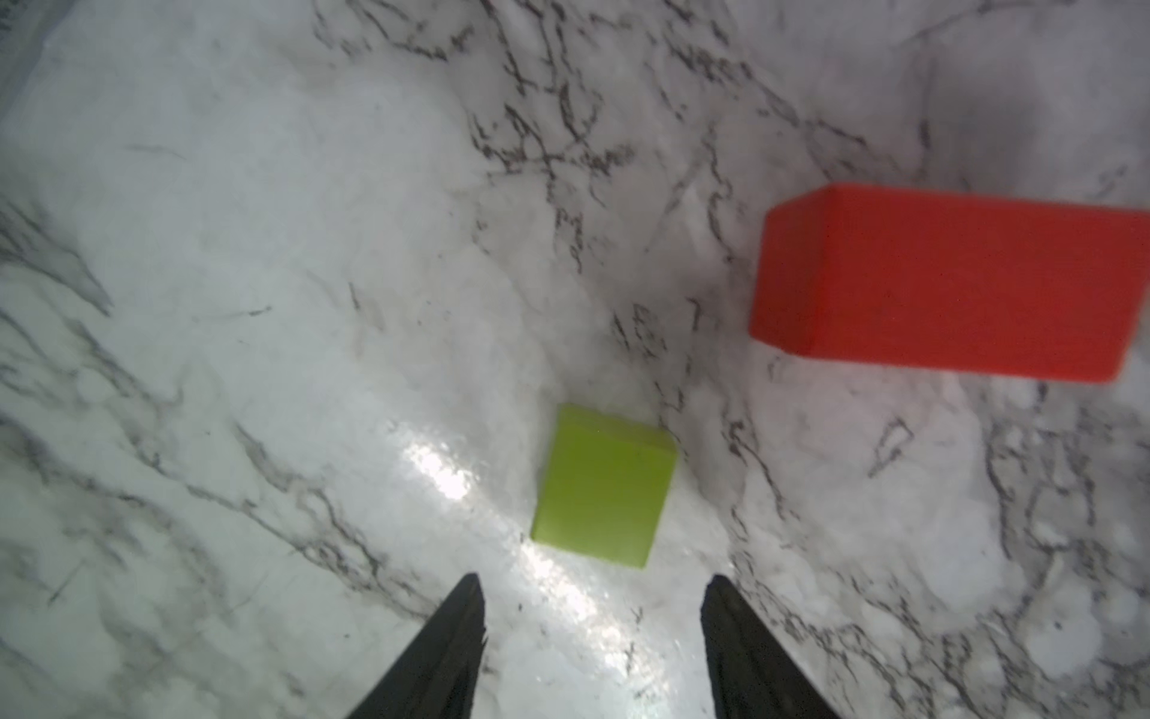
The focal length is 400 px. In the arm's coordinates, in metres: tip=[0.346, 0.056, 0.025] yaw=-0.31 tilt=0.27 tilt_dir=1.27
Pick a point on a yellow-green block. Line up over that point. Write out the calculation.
Yellow-green block: pixel (613, 458)
Where the gripper would land: (588, 542)
Gap right in the image ≈ 0.005 m
Gap up in the image ≈ 0.030 m
Image right, in the arm's axes = (cos(yaw), sin(yaw)) = (cos(-0.31), sin(-0.31)) = (0.952, -0.305)
Image up, in the arm's axes = (-sin(yaw), cos(yaw)) = (0.305, 0.952)
Move = gap right × image right + gap up × image up = 0.005 × (0.952, -0.305) + 0.030 × (0.305, 0.952) = (0.014, 0.027) m
Goal = tip + move = (0.346, 0.056) + (0.014, 0.027) = (0.360, 0.083) m
Length of the move = √(0.014² + 0.027²) = 0.030 m
Lined up already (within 0.02 m)? 0.030 ≥ 0.02, so no
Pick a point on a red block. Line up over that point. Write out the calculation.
Red block: pixel (912, 278)
Where the gripper would land: (588, 542)
Gap right in the image ≈ 0.058 m
Gap up in the image ≈ 0.069 m
Image right, in the arm's axes = (cos(yaw), sin(yaw)) = (cos(-0.31), sin(-0.31)) = (0.952, -0.305)
Image up, in the arm's axes = (-sin(yaw), cos(yaw)) = (0.305, 0.952)
Move = gap right × image right + gap up × image up = 0.058 × (0.952, -0.305) + 0.069 × (0.305, 0.952) = (0.076, 0.048) m
Goal = tip + move = (0.346, 0.056) + (0.076, 0.048) = (0.422, 0.104) m
Length of the move = √(0.076² + 0.048²) = 0.090 m
Lined up already (within 0.02 m)? 0.090 ≥ 0.02, so no
